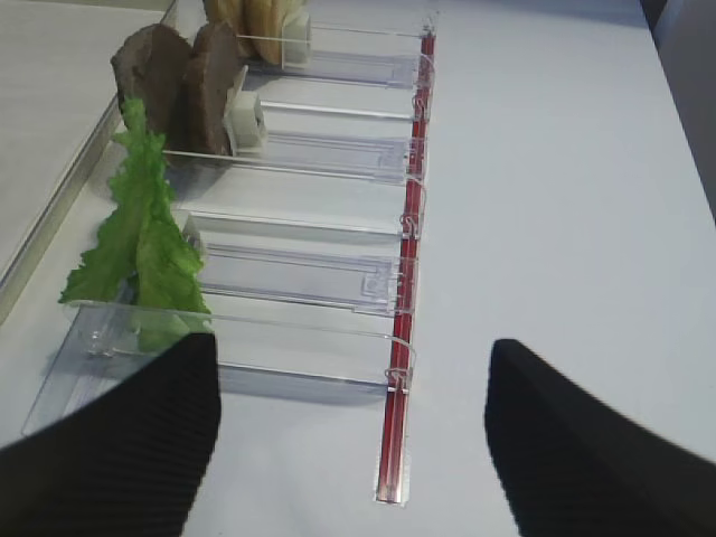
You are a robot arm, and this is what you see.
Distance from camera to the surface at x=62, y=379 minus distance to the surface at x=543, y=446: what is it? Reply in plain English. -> 0.204 metres, approximately.
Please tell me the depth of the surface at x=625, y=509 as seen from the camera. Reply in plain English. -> I'd say 0.065 metres.
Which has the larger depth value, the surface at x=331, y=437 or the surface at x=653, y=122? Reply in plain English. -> The surface at x=653, y=122 is more distant.
